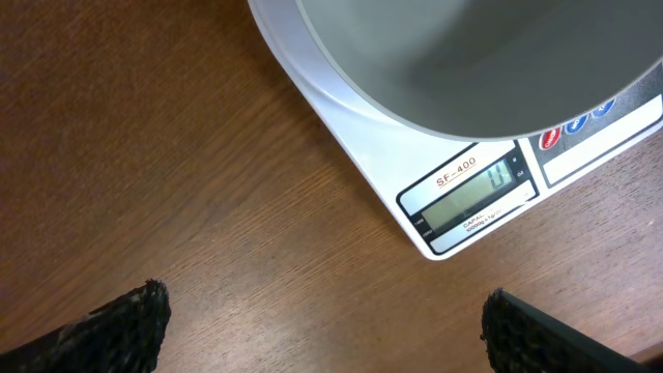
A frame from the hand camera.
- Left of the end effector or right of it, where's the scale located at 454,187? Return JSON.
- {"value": "right"}
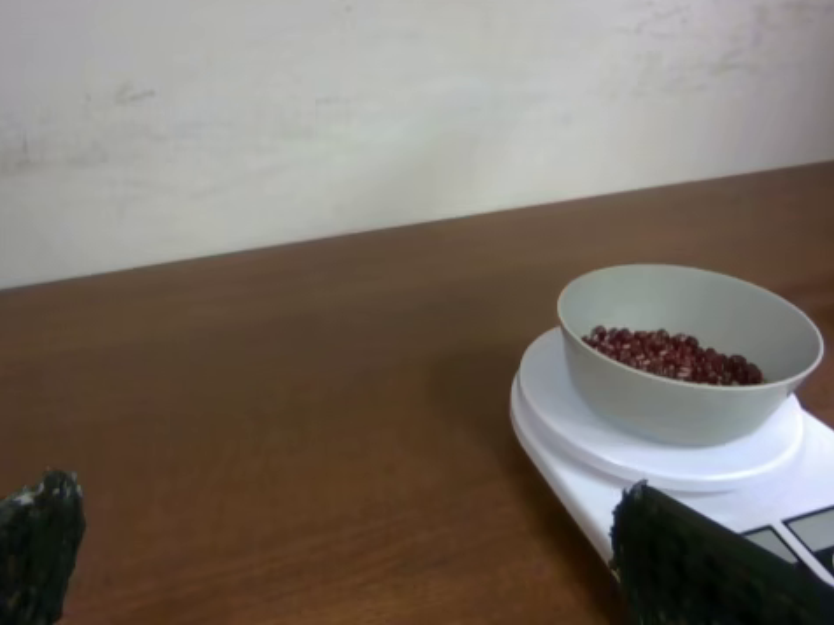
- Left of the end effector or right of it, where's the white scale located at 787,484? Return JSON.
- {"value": "right"}
